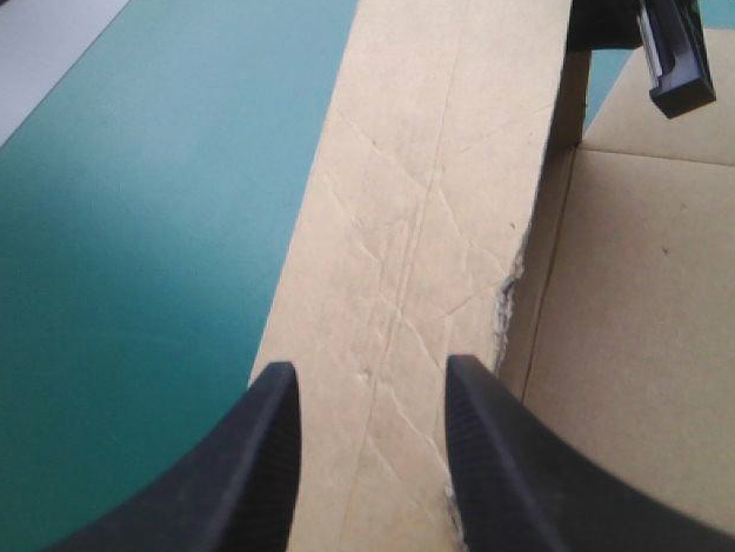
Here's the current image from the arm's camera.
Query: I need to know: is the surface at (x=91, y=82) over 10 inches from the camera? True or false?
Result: True
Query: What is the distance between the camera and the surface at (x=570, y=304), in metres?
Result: 0.368 metres
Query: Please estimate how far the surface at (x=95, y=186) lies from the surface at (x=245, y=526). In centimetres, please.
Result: 50.4 centimetres
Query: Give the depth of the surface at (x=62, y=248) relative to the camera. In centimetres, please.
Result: 50.2 centimetres
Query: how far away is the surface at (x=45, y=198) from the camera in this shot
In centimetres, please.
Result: 52.5 centimetres
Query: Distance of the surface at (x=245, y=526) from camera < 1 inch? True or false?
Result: False
